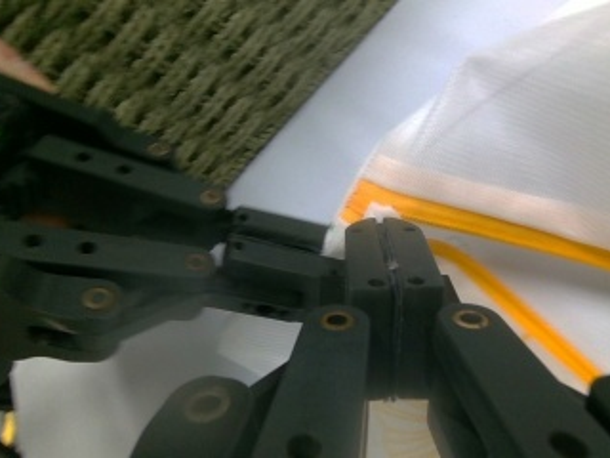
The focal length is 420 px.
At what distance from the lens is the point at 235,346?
0.173 meters

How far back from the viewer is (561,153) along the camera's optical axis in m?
0.125

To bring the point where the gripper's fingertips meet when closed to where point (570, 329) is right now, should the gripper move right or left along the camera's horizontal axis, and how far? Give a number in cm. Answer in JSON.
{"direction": "right", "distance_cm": 5.5}

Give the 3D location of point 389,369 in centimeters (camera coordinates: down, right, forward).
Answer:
(2.7, 1.6, 7.8)

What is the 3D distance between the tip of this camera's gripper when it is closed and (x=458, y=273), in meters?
0.029

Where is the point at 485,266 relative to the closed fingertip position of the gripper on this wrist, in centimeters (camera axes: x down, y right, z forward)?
(0.3, 3.5, 0.9)

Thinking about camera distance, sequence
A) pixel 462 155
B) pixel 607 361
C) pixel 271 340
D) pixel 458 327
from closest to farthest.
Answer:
1. pixel 458 327
2. pixel 607 361
3. pixel 462 155
4. pixel 271 340

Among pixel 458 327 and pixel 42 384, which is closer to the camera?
pixel 458 327

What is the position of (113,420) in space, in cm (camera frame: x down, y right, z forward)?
(8.7, -8.7, 19.6)

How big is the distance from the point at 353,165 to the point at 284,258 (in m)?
0.080

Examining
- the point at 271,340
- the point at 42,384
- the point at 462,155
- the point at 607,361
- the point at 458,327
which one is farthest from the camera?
the point at 42,384

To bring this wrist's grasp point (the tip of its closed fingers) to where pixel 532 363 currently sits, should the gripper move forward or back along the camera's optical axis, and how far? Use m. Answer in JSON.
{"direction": "back", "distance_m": 0.055}

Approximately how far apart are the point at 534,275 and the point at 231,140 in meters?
0.141

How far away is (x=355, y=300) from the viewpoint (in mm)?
78

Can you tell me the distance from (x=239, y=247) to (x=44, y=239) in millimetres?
48

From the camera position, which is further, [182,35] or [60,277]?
[182,35]

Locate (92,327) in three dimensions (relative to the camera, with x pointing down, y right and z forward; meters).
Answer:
(0.024, -0.051, 0.104)

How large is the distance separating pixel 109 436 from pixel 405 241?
175 mm

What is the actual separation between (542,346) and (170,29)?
169mm

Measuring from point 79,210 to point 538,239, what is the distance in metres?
0.139

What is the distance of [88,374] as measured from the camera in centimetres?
21.8

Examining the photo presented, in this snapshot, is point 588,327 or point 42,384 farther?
point 42,384

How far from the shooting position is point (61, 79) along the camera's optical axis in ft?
0.509

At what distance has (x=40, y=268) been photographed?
10.7 cm

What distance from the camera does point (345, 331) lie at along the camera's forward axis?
6.8cm

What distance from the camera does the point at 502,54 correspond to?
14.9 centimetres

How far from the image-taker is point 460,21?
0.567 ft
